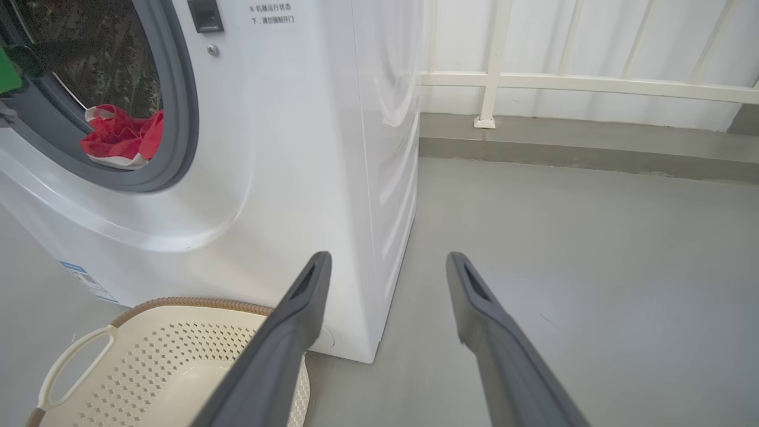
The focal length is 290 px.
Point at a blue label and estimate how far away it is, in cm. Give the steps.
Location: (82, 279)
Opposite edges: (68, 263), (110, 302)
Size in the image = √((110 − 68)² + (302 − 263)²) = 57 px
Actual size ≈ 10.0 cm
Distance = focal length × actual size ÷ size in the image = 290 × 10.0 ÷ 57 = 50.9 cm
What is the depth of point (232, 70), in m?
0.207
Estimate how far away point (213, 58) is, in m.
0.205
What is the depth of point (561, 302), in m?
0.495
